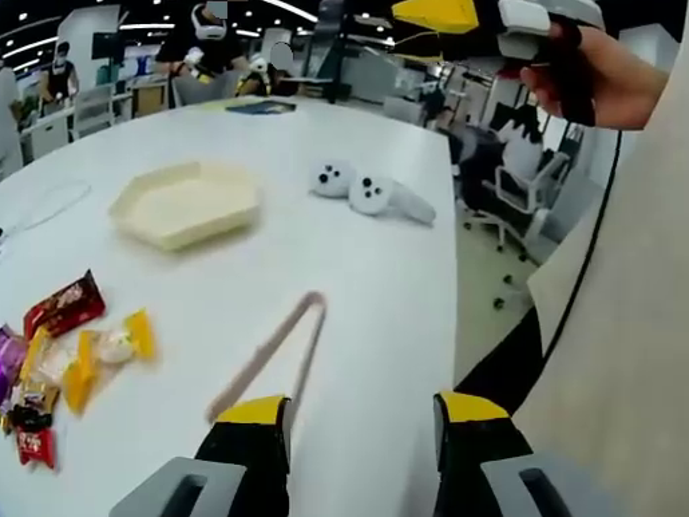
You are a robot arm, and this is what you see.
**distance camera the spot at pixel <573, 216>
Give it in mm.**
I'd say 1233 mm.

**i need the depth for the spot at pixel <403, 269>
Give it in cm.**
Somewhere near 31.8 cm.

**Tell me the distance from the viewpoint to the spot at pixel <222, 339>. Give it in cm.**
Somewhere near 20.1 cm.

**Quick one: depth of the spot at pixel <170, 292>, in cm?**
Its depth is about 22.5 cm.

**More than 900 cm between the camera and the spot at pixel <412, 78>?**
no

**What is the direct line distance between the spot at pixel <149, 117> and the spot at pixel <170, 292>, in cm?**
Close to 105.7 cm.

